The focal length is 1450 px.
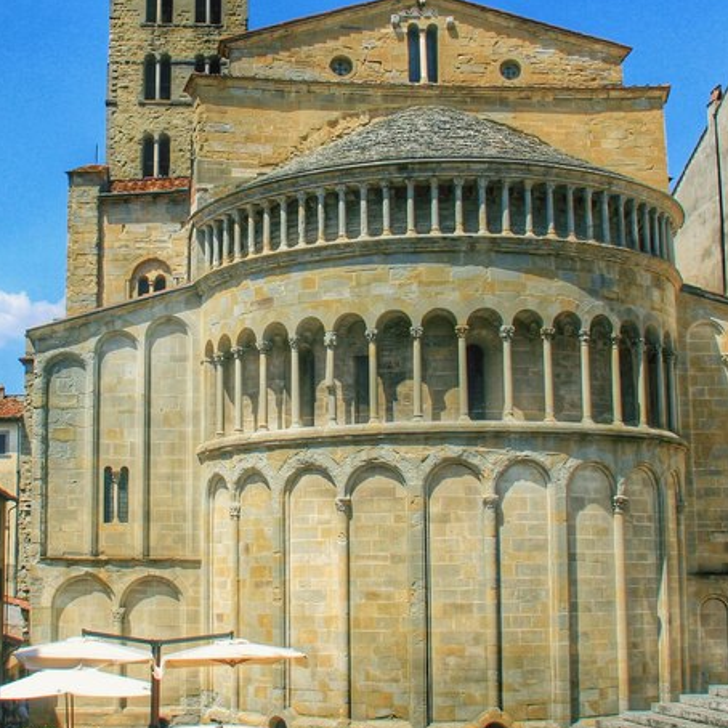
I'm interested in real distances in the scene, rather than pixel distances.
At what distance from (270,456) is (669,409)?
9.12 meters

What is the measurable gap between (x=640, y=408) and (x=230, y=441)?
29.4 feet

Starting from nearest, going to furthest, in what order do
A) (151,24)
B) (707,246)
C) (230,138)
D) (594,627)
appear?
1. (594,627)
2. (230,138)
3. (707,246)
4. (151,24)

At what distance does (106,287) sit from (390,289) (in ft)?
69.6

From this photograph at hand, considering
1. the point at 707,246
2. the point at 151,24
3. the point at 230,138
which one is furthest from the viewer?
the point at 151,24

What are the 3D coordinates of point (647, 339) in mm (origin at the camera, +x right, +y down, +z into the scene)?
(6228, -548, 31808)

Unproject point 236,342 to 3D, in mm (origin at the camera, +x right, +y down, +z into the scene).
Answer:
(-2809, -478, 31856)

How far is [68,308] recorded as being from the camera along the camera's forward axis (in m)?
51.3

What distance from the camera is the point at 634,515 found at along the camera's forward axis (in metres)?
30.7

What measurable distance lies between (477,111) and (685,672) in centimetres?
1581

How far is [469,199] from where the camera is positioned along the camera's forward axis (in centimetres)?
3040

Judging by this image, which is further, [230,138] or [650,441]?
[230,138]

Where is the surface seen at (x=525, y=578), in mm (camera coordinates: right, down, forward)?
(3257, 4325, 29295)

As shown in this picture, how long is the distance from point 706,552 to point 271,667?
35.6 ft

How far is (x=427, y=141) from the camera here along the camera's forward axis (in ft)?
104

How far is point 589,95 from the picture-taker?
3913cm

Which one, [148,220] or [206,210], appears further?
[148,220]

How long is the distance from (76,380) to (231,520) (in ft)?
18.8

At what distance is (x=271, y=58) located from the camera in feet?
129

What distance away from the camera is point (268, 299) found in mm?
31247

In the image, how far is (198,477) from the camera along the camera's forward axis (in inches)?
1326

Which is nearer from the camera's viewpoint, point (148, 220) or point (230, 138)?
point (230, 138)

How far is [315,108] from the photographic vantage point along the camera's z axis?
125 ft
